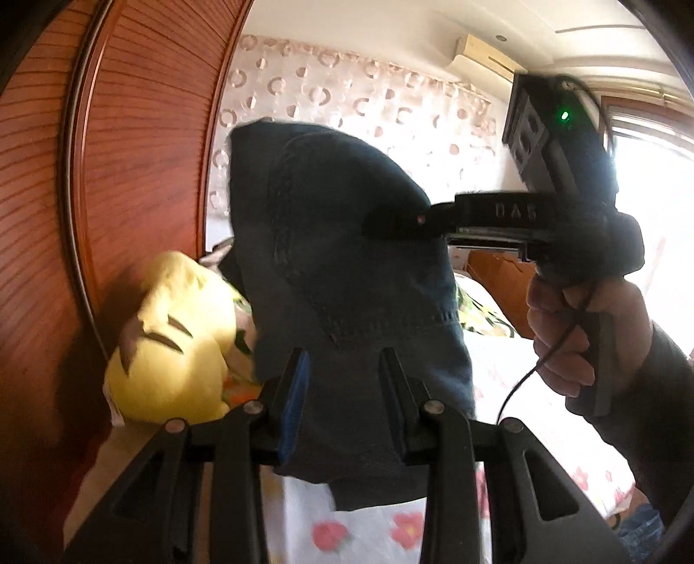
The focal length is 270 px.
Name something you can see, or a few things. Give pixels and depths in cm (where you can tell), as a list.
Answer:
- pants (347, 260): 15.3 cm
- window (651, 182)

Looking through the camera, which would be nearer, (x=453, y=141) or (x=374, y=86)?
(x=374, y=86)

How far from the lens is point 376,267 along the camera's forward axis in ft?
0.499

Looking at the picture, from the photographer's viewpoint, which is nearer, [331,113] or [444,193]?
[331,113]

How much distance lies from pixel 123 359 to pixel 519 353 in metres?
0.744

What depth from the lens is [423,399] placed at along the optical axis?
0.081m

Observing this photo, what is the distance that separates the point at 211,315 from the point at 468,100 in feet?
7.459

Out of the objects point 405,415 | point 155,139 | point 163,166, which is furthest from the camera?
point 163,166

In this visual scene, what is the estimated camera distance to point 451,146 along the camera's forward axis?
5.804ft

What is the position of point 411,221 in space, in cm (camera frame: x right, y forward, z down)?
(3.9, 14.9, -3.9)

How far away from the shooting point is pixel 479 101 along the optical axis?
5.153 ft

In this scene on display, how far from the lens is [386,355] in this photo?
110 millimetres

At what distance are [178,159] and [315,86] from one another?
134.5 cm

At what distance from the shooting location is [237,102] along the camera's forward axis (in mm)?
1453

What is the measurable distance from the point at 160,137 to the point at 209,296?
477 millimetres

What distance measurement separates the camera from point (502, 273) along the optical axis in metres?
1.846

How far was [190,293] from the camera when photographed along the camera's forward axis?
1.485 ft

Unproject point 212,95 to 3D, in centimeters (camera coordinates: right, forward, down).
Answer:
(-49.2, 71.0, -72.1)
